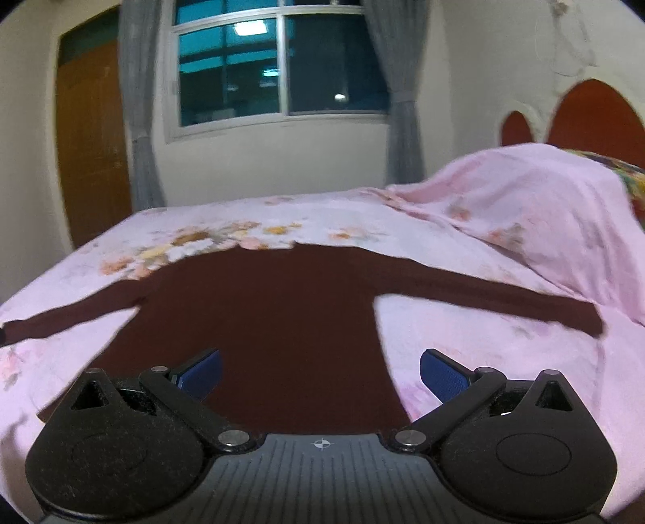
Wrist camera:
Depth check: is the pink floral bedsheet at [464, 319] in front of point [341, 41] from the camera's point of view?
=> yes
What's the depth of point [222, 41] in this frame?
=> 1.59 m
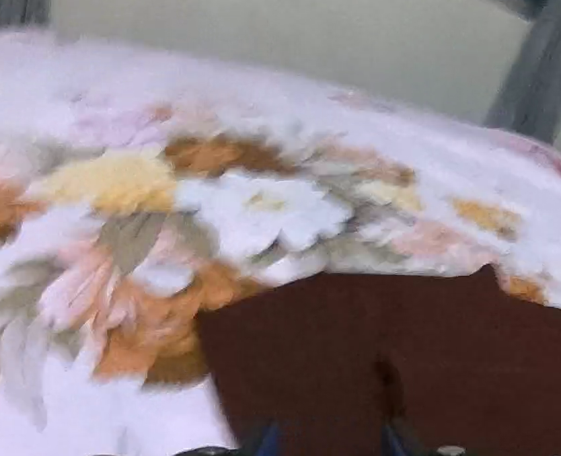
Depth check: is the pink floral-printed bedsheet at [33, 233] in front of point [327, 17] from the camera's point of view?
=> yes
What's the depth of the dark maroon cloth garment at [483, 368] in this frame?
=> 0.24 m
